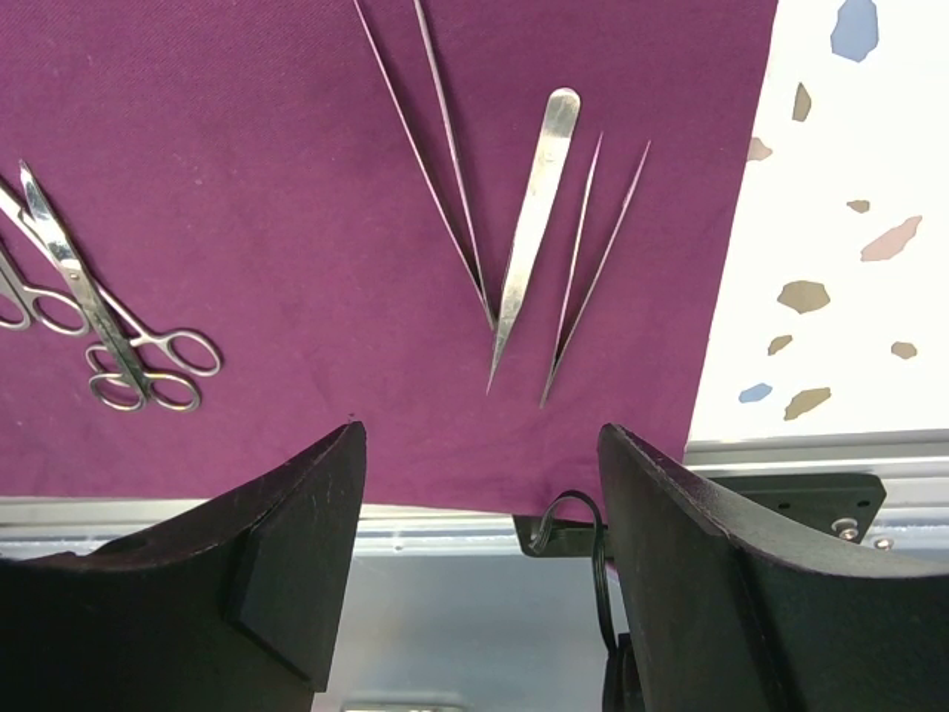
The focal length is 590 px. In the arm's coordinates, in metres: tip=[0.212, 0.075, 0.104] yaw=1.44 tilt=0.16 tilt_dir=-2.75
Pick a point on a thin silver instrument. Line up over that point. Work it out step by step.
Thin silver instrument: pixel (561, 114)
Where the gripper would land: (503, 240)
Offset right in the picture ~ 0.018 m
Offset up in the picture ~ 0.048 m
Picture right, in the arm's axes = (cos(yaw), sin(yaw)) = (cos(1.44), sin(1.44)) = (0.130, 0.991)
Picture up, in the arm's axes = (-sin(yaw), cos(yaw)) = (-0.991, 0.130)
Move = offset right * picture right + offset up * picture up = 0.018 * (0.130, 0.991) + 0.048 * (-0.991, 0.130) = (-0.045, 0.024) m
Target = tip + move = (0.212, 0.075) + (-0.045, 0.024) = (0.167, 0.099) m
Length of the move = sqrt((-0.045)**2 + 0.024**2) = 0.051 m
Lined up already (within 0.02 m)? 0.051 >= 0.02, so no
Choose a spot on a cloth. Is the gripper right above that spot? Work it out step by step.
Cloth: pixel (215, 144)
Where the gripper would land: (503, 240)
Offset right in the picture ~ -0.100 m
Offset up in the picture ~ 0.035 m
Picture right, in the arm's axes = (cos(yaw), sin(yaw)) = (cos(1.44), sin(1.44)) = (0.130, 0.991)
Picture up, in the arm's axes = (-sin(yaw), cos(yaw)) = (-0.991, 0.130)
Move = offset right * picture right + offset up * picture up = -0.100 * (0.130, 0.991) + 0.035 * (-0.991, 0.130) = (-0.048, -0.095) m
Target = tip + move = (0.212, 0.075) + (-0.048, -0.095) = (0.164, -0.020) m
Length of the move = sqrt((-0.048)**2 + (-0.095)**2) = 0.106 m
Lined up (within 0.02 m)? 0.106 >= 0.02, so no
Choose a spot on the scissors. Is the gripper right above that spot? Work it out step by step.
Scissors: pixel (45, 230)
Where the gripper would land: (503, 240)
Offset right in the picture ~ -0.181 m
Offset up in the picture ~ -0.001 m
Picture right, in the arm's axes = (cos(yaw), sin(yaw)) = (cos(1.44), sin(1.44)) = (0.130, 0.991)
Picture up, in the arm's axes = (-sin(yaw), cos(yaw)) = (-0.991, 0.130)
Move = offset right * picture right + offset up * picture up = -0.181 * (0.130, 0.991) + (-0.001) * (-0.991, 0.130) = (-0.023, -0.180) m
Target = tip + move = (0.212, 0.075) + (-0.023, -0.180) = (0.189, -0.105) m
Length of the move = sqrt((-0.023)**2 + (-0.180)**2) = 0.181 m
Lined up (within 0.02 m)? 0.181 >= 0.02, so no
